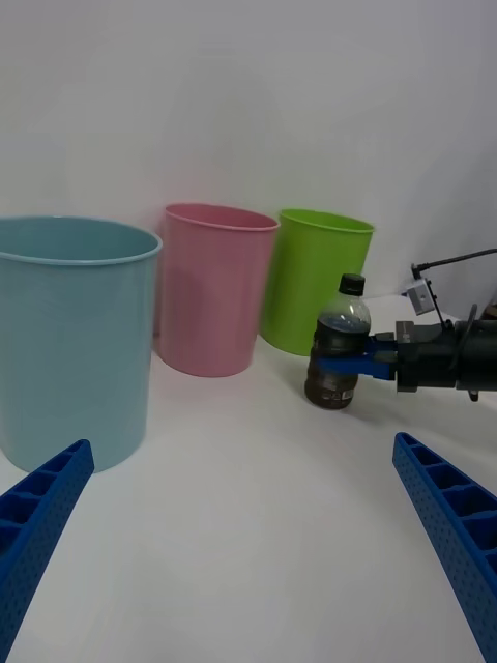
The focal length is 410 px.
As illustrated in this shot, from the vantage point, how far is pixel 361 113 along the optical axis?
2.274 ft

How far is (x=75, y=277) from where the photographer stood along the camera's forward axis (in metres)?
0.281

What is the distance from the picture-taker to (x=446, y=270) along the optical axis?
3.624 ft

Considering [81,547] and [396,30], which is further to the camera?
[396,30]

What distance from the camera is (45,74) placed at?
413 millimetres

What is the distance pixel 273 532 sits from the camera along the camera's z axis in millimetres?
349

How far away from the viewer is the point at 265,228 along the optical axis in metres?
0.527

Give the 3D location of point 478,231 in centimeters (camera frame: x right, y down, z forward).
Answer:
(63.0, -27.7, 109.7)

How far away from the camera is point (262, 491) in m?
0.386

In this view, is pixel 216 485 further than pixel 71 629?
Yes

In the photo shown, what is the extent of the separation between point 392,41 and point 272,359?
0.551 meters

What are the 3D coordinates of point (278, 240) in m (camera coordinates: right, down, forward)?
(0.048, -0.144, 0.633)

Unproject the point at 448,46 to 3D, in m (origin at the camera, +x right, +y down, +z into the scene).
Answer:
(0.363, -0.518, 0.726)

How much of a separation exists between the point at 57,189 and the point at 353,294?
36.8cm

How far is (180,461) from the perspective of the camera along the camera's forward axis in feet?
1.319

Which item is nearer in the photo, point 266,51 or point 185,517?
point 185,517

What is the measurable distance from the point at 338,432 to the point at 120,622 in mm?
299

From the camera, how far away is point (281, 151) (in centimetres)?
63.2

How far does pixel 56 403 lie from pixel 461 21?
0.904 metres

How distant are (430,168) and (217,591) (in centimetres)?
88.6

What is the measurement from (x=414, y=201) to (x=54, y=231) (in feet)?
2.497

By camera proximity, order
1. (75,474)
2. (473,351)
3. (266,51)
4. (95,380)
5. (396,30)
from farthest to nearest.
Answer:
(396,30), (266,51), (473,351), (95,380), (75,474)

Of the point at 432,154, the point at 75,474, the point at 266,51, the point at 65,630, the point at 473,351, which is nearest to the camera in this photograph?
the point at 75,474
